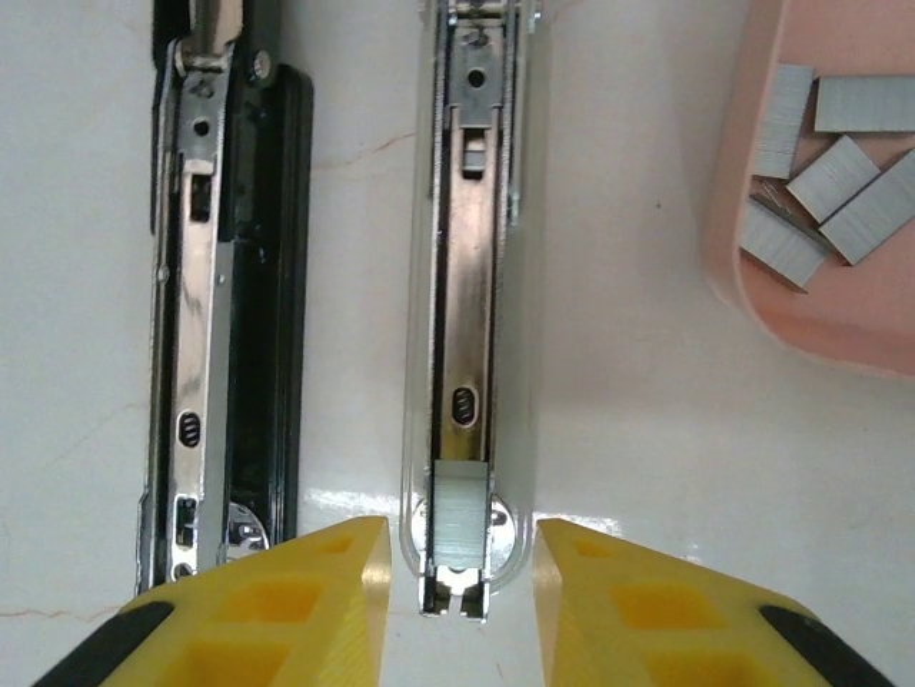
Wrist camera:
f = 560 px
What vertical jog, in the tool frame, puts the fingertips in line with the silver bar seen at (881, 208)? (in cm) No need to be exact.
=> up 4 centimeters
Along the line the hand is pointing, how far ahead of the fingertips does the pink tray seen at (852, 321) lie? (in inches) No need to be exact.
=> 2 inches
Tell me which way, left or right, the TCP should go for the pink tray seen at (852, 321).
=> right
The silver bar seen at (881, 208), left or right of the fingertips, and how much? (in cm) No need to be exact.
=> right 10 centimeters
